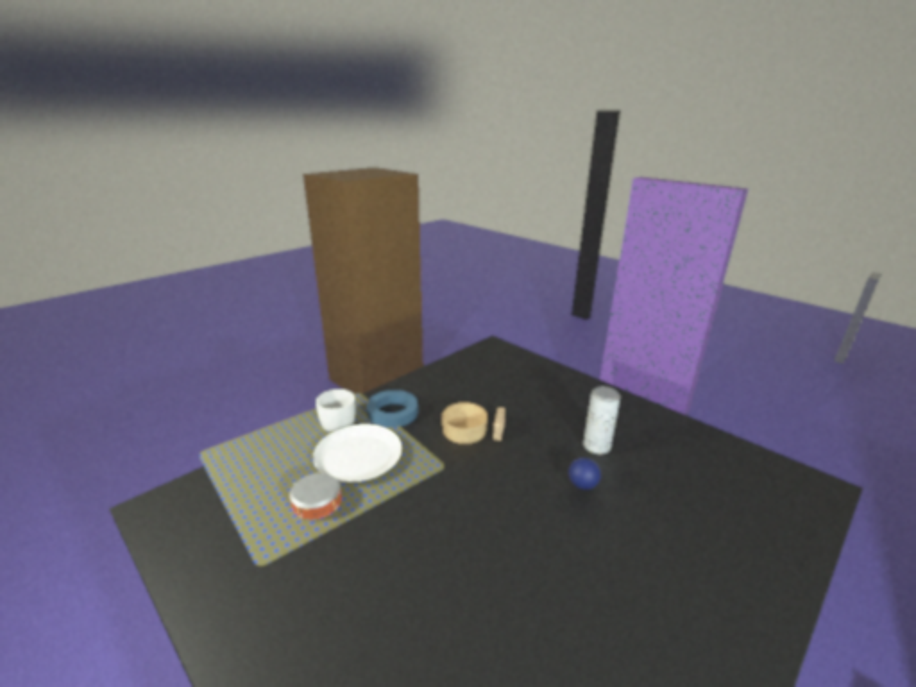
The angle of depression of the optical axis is 27 deg.
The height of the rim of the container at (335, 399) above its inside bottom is 5.8 centimeters.
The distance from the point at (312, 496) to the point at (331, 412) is 22.5 centimeters.
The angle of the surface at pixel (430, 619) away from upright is 90 deg.
